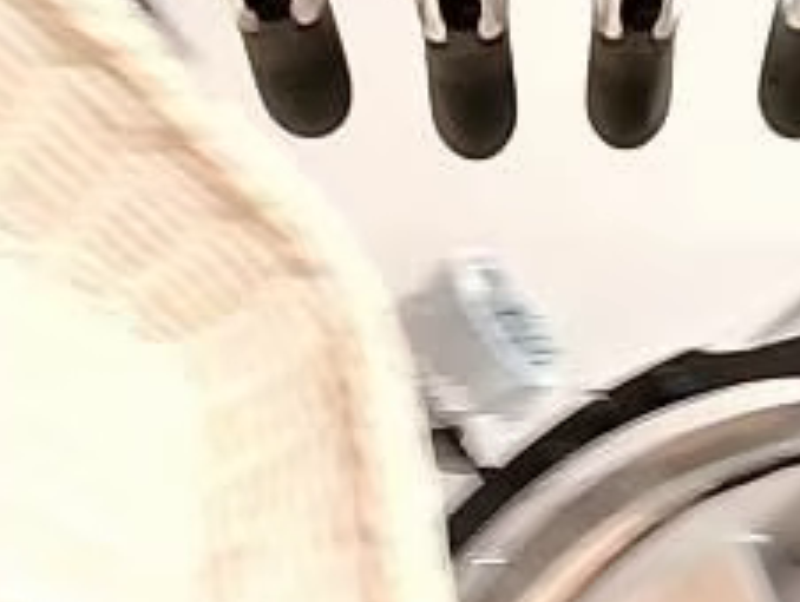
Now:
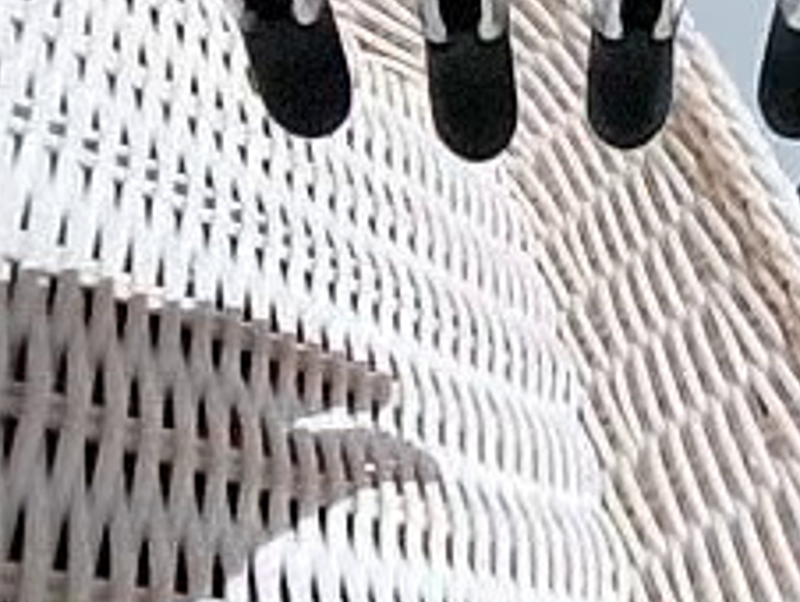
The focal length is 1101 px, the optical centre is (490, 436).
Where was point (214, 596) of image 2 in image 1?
out of view
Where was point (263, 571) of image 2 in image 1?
out of view
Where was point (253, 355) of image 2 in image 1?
out of view
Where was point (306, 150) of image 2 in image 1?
out of view
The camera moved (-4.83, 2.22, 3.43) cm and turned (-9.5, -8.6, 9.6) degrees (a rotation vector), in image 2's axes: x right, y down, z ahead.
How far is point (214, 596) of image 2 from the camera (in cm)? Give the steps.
In image 1: out of view, so can't triangulate
Depth ≈ 15.5 cm
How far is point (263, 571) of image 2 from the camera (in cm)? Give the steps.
In image 1: out of view, so can't triangulate
Depth ≈ 16.2 cm
